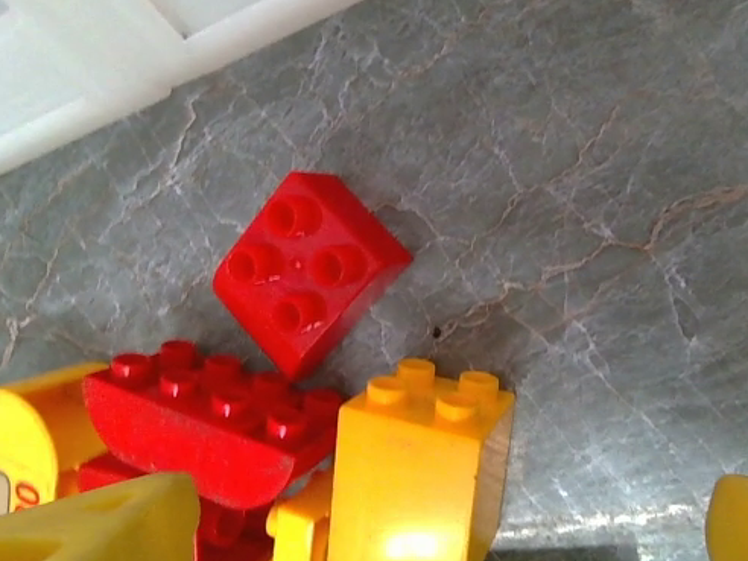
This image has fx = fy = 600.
In OpenGL-style texture coordinates with v = 0 at the bottom of the image, which has the greater v, the loose red square or the yellow brick located at <418, 476>? Answer in JSON.
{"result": "the loose red square"}
If this photo were rotated 180 degrees, which would then sit nearer the top edge, the loose red square or the yellow brick located at <418, 476>? Answer in JSON.
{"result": "the yellow brick"}
